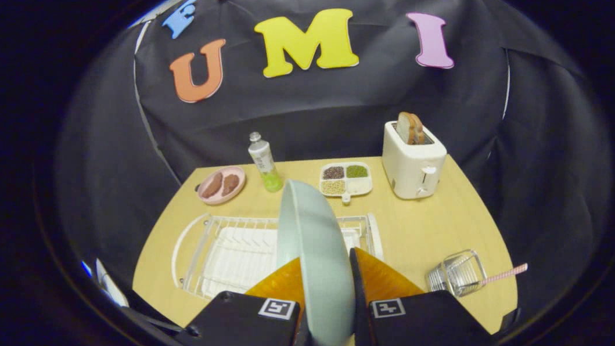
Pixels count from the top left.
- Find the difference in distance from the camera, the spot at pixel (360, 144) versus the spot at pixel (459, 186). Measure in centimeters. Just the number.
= 23.7
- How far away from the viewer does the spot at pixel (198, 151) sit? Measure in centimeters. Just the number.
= 83.1
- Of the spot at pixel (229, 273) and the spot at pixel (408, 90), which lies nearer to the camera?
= spot at pixel (229, 273)
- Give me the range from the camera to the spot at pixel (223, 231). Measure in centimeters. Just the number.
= 48.1
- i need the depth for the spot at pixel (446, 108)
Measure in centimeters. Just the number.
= 52.1
